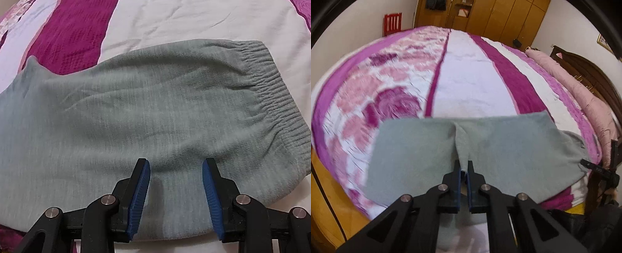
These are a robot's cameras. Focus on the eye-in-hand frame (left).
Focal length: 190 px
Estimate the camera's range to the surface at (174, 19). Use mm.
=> Roughly 222 mm
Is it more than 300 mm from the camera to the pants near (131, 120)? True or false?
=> False
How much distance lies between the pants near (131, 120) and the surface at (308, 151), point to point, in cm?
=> Roughly 13.4 cm
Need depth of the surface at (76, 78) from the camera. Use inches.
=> Roughly 7.5 in
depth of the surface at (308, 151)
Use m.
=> Roughly 0.091 m
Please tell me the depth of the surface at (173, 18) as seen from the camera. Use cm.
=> Roughly 22.3 cm
